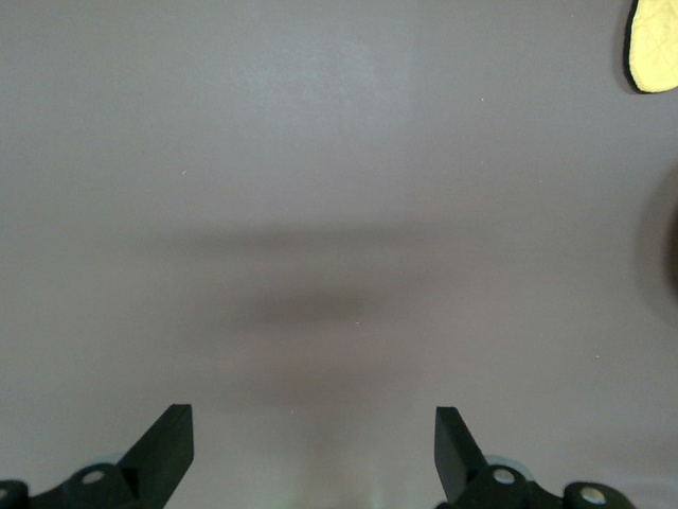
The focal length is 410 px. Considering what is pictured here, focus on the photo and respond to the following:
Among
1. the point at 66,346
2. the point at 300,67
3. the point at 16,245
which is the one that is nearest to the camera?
the point at 300,67

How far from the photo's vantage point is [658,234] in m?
0.56

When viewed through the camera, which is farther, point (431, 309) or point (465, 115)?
point (431, 309)

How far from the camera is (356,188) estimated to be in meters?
0.51

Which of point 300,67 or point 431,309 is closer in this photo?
point 300,67

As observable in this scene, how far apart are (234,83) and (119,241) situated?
0.24 meters

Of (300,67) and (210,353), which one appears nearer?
(300,67)

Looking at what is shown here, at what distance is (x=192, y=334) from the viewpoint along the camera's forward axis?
546 millimetres

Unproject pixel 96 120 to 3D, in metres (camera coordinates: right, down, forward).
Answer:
(-0.283, -0.160, 0.469)

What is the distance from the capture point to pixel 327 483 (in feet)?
2.06

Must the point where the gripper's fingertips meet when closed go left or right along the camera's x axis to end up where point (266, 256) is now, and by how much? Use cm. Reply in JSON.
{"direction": "left", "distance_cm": 8.6}

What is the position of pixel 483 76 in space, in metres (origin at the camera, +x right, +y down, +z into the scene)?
(0.169, -0.217, 0.487)

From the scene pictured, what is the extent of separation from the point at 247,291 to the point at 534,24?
473 millimetres

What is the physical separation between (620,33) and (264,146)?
445mm

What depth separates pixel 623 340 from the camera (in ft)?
1.97

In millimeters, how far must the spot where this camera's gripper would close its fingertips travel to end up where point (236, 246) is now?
382

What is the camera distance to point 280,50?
46.3cm

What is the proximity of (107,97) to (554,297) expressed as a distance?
0.62 metres

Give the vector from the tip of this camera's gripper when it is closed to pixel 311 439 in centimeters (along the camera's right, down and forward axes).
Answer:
(-3.5, 20.4, 44.0)

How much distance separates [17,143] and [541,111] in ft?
2.04

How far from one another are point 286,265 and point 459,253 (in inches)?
8.95

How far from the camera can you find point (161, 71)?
1.509ft

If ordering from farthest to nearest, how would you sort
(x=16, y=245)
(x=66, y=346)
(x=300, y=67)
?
(x=66, y=346), (x=16, y=245), (x=300, y=67)

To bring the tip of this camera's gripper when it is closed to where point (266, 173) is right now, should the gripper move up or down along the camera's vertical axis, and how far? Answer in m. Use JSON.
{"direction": "up", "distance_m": 0.166}

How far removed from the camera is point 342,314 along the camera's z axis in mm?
552

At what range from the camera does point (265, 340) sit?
555mm

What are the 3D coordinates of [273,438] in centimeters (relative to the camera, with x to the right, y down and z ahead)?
(-10.0, 26.3, 59.9)
